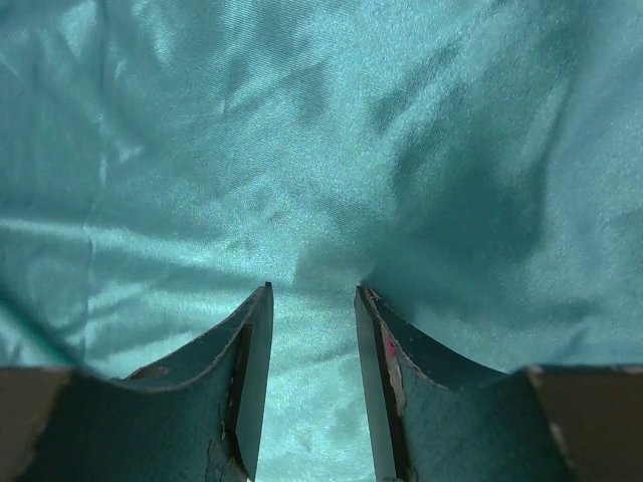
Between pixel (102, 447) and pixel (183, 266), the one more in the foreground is pixel (102, 447).
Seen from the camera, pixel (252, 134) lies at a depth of 15.3 cm.
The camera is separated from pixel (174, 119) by 16.6 cm.
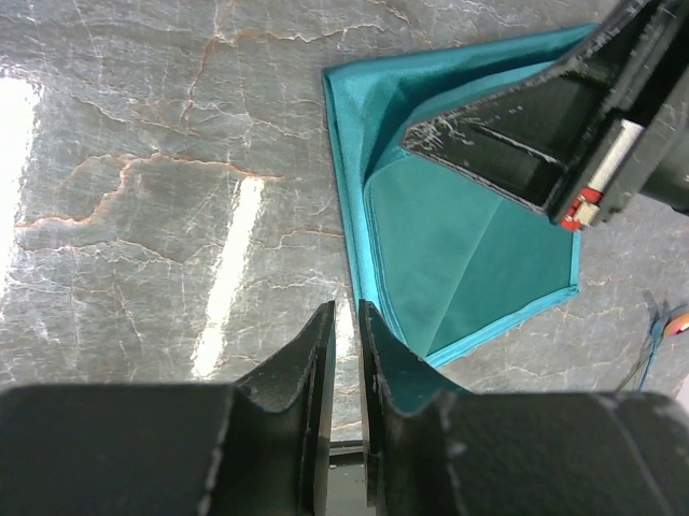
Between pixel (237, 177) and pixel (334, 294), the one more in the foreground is pixel (237, 177).
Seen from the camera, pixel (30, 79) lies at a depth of 17.7 cm.
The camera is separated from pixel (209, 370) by 25.9 cm.
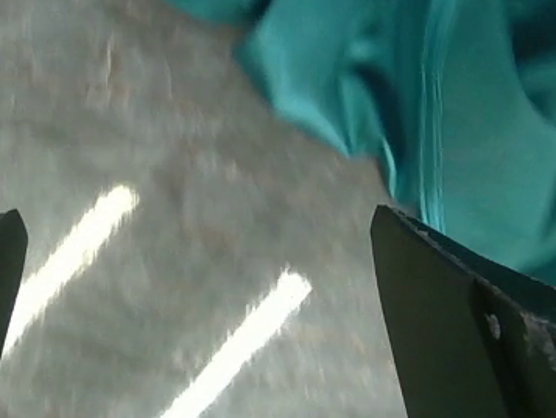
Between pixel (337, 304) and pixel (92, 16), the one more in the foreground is pixel (92, 16).
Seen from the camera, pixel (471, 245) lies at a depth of 25.9 cm.
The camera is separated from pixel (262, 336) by 26.2 cm.
